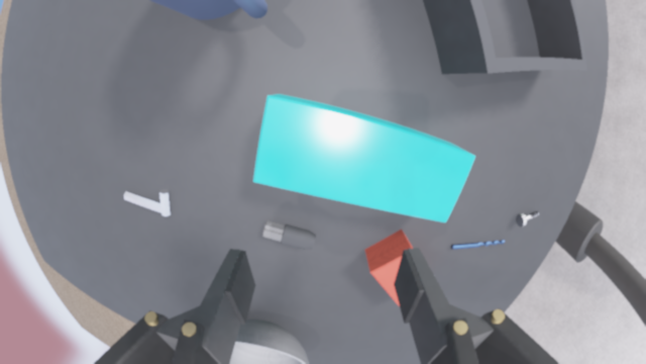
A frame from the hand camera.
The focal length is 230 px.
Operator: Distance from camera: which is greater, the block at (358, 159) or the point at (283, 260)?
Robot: It would be the point at (283, 260).
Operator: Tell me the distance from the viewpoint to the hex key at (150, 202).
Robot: That's 17.0 cm.
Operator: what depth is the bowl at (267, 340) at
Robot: It's about 18.8 cm away.
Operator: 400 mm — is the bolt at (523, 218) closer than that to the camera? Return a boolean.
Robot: True
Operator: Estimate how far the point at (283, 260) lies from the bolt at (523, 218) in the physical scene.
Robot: approx 24.5 cm
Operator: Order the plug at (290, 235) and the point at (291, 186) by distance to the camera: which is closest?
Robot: the point at (291, 186)
